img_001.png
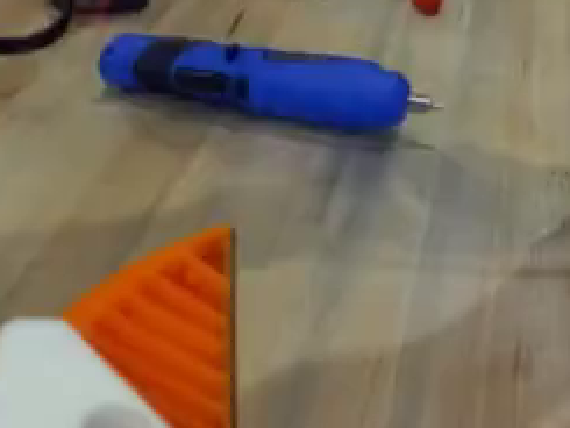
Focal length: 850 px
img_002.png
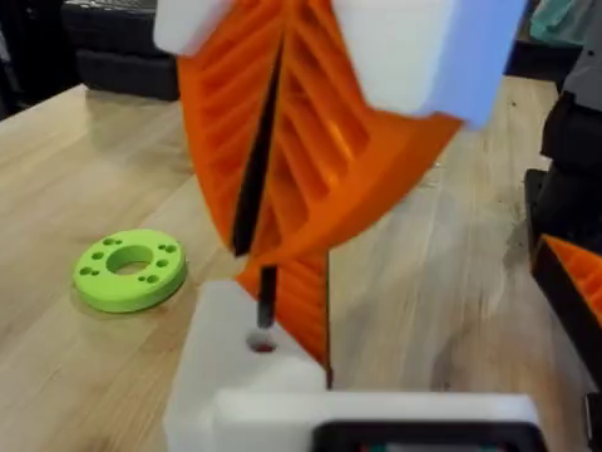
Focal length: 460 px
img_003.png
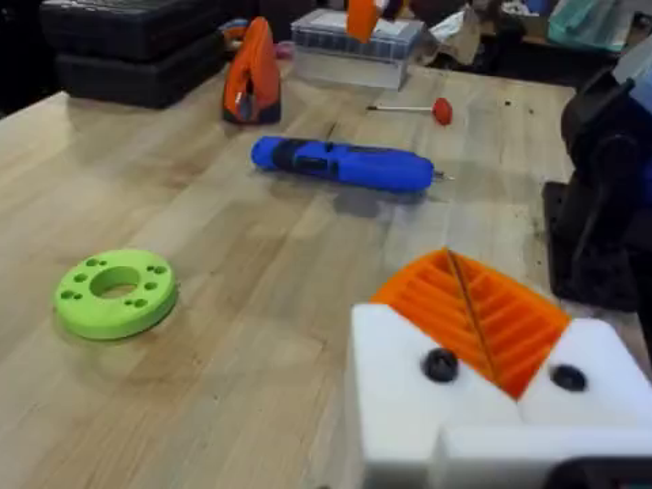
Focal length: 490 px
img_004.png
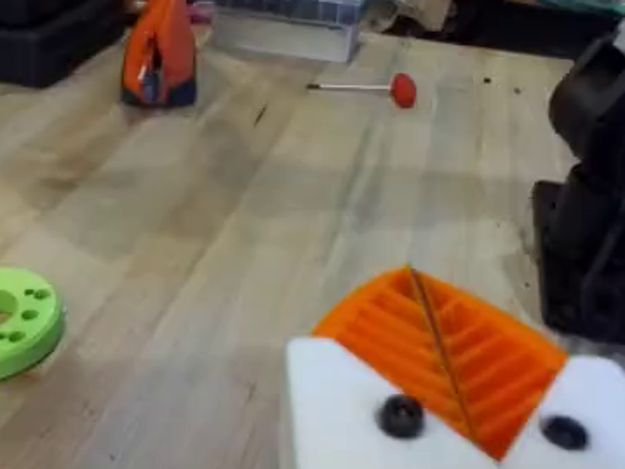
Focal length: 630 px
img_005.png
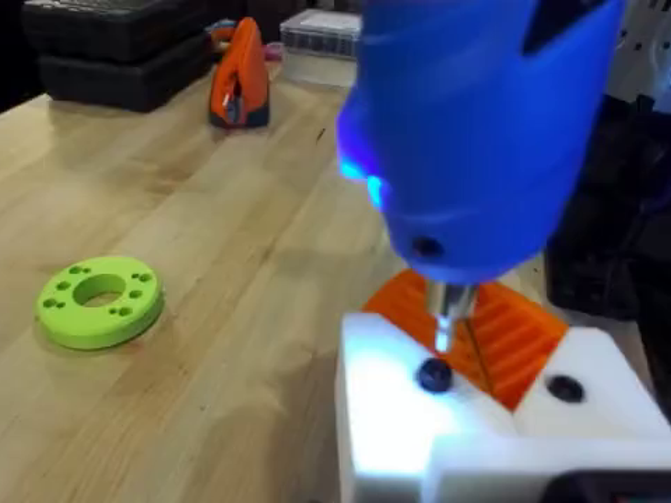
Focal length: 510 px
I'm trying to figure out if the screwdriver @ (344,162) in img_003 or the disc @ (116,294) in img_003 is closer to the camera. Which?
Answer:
the disc
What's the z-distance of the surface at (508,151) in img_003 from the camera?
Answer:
65.6 cm
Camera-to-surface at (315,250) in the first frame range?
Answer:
45.9 cm
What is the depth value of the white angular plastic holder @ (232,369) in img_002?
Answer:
10.5 cm
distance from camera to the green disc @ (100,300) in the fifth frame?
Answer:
39.9 cm
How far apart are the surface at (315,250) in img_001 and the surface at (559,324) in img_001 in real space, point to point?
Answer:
12.8 cm
